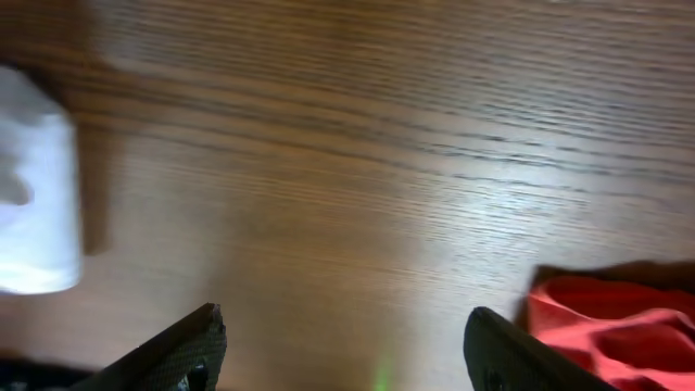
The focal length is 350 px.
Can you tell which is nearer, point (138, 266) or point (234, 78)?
point (234, 78)

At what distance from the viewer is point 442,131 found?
0.140 metres

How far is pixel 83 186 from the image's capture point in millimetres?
188

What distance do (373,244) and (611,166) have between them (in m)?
0.111

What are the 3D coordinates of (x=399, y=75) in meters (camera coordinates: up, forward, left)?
(0.043, 0.128, -0.020)

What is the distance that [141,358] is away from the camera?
0.207ft

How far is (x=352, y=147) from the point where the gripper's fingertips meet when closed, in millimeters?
78

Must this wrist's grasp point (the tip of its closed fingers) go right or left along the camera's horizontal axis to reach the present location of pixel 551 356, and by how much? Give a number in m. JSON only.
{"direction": "right", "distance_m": 0.039}

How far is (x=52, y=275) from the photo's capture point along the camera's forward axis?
0.207 metres

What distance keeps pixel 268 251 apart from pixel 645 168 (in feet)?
0.592

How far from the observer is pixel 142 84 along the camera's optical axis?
144 millimetres

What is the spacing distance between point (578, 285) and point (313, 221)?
142 mm

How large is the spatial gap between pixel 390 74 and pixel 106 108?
4.88 inches

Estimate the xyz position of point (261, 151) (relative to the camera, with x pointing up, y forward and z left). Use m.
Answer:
(0.019, 0.158, 0.037)

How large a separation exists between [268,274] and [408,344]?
11.4 cm

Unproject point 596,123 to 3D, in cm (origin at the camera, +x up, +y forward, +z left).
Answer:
(2.6, 13.0, -9.4)

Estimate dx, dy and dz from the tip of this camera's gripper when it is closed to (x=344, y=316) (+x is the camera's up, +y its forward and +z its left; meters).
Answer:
(-0.048, 0.142, -0.001)

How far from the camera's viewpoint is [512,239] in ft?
0.564

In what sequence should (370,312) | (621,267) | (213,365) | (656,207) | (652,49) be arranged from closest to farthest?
(213,365) < (652,49) < (656,207) < (621,267) < (370,312)

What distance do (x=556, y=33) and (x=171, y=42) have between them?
0.135 metres

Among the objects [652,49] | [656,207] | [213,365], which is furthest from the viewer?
[656,207]

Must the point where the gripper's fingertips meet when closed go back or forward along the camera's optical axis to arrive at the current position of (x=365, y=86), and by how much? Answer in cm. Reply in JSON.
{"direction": "forward", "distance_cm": 3.8}

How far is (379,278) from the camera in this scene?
0.205 meters

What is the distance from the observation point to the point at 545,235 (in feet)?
0.550

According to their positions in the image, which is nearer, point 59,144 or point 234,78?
point 234,78

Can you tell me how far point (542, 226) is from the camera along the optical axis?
0.539 feet

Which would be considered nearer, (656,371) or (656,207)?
(656,207)
